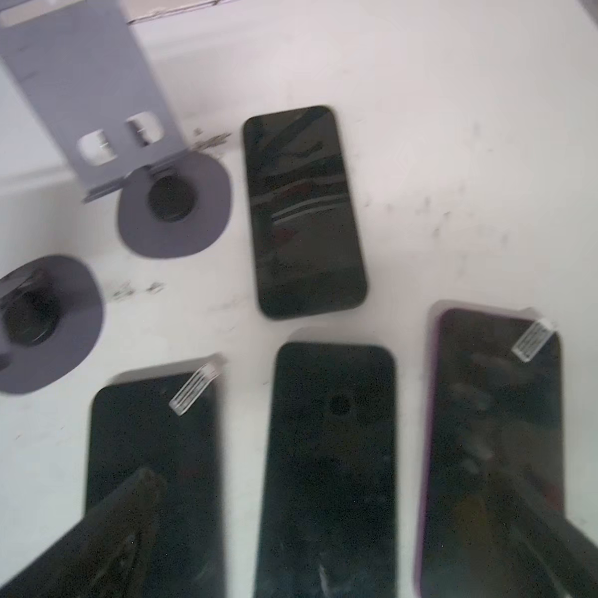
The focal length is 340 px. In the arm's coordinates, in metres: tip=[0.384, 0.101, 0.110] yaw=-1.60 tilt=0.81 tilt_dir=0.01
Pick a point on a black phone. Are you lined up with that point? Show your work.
Black phone: at (142, 434)
Spot straight below the gripper: (329, 456)
Offset right in the image ≈ -0.104 m
Offset up in the image ≈ 0.011 m
Image right, in the arm's axes = (cos(yaw), sin(yaw)) = (cos(-1.60), sin(-1.60)) = (-0.029, -1.000)
Image up, in the arm's axes = (-sin(yaw), cos(yaw)) = (1.000, -0.029)
Move = offset right × image right + offset up × image up = -0.104 × (-0.029, -1.000) + 0.011 × (1.000, -0.029) = (0.014, 0.104) m
Goal = tip + move = (0.384, 0.101) + (0.014, 0.104) = (0.398, 0.205) m
Distance to move = √(0.014² + 0.104²) = 0.105 m
Lined up (within 0.02 m)? 0.105 ≥ 0.02, so no
